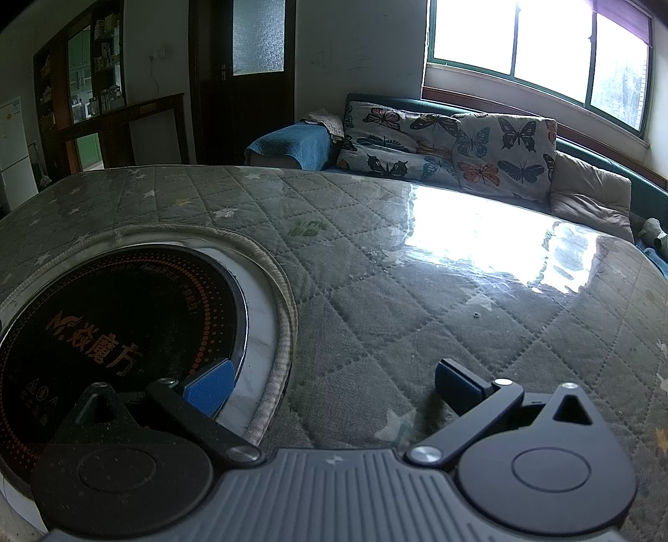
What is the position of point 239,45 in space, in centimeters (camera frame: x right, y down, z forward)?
(-74.3, -189.0, 175.6)

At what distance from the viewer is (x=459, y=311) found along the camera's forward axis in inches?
7.53

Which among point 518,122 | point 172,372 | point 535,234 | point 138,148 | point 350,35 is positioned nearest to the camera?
point 172,372

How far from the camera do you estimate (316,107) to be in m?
1.666

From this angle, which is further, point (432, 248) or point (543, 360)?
point (432, 248)

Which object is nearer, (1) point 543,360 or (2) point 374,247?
(1) point 543,360

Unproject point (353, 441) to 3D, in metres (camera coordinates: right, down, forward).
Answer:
(0.008, 0.066, 0.125)

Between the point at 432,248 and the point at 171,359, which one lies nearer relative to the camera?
the point at 171,359

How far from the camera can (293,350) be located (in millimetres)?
165

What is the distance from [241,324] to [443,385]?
4.76 inches

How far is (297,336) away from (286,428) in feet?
0.187

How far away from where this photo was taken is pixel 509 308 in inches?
7.68

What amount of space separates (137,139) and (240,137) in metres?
1.006

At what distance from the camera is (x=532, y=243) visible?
0.895ft

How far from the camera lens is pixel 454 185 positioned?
4.350 ft

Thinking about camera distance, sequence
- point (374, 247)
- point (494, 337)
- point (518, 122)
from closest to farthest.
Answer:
point (494, 337), point (374, 247), point (518, 122)

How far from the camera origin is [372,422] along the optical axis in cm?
13.2

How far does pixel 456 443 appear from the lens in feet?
0.198

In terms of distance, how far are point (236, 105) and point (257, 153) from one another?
1348 millimetres

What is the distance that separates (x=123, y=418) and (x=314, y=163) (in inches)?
51.39

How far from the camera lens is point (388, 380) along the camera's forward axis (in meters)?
0.151

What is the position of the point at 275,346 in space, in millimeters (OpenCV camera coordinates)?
(-34, 31, 170)

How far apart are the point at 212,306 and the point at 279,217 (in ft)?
0.418
